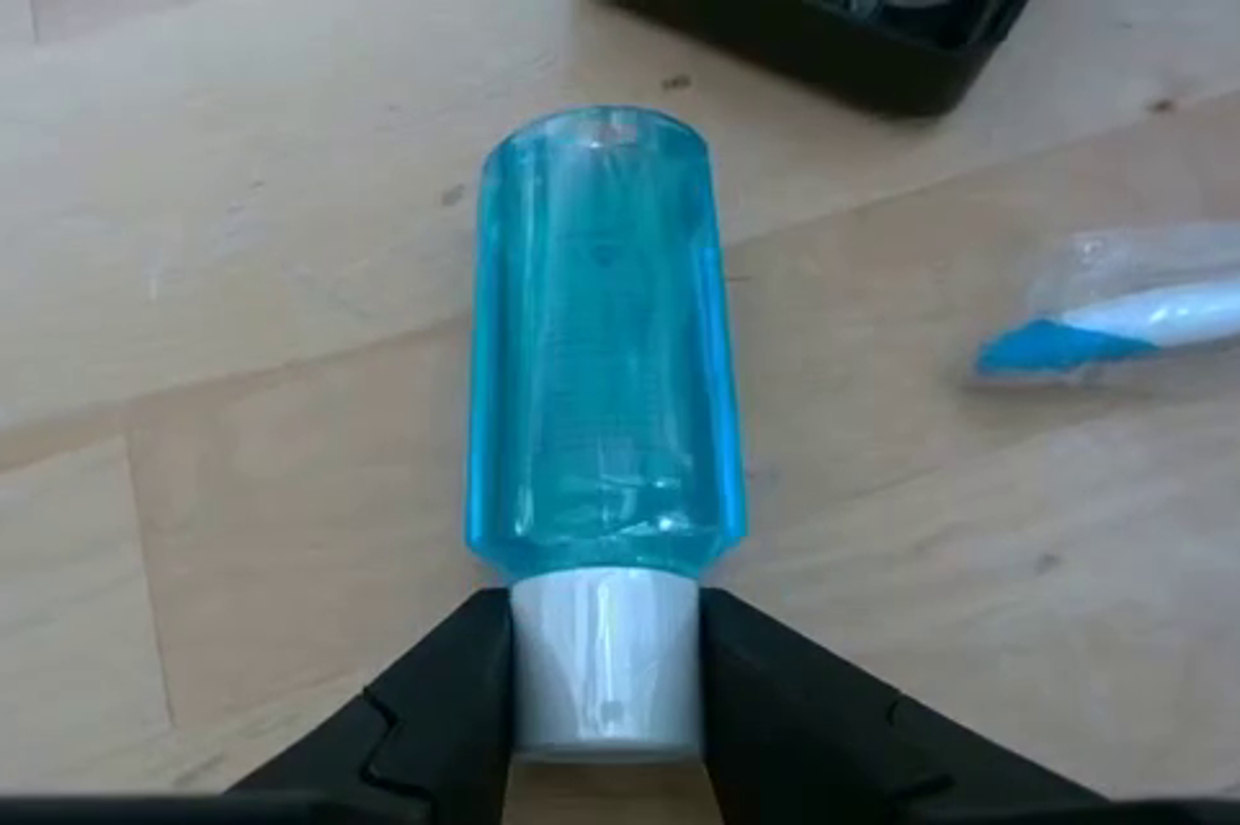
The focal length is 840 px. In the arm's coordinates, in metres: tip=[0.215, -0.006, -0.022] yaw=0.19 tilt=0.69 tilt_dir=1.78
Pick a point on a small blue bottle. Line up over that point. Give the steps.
Small blue bottle: pixel (596, 339)
Where the gripper would land: (597, 618)
Gap right in the picture: about 0.000 m
Gap up in the picture: about 0.031 m
Picture right, in the arm's axes = (cos(yaw), sin(yaw)) = (cos(0.19), sin(0.19)) = (0.982, 0.189)
Picture up, in the arm's axes = (-sin(yaw), cos(yaw)) = (-0.189, 0.982)
Move = gap right * picture right + gap up * picture up = 0.000 * (0.982, 0.189) + 0.031 * (-0.189, 0.982) = (-0.006, 0.030) m
Target = tip + move = (0.215, -0.006) + (-0.006, 0.030) = (0.209, 0.024) m
Distance to move = sqrt((-0.006)^2 + 0.030^2) = 0.031 m
Lined up before the move (within 0.02 m)? 0.031 >= 0.02, so no
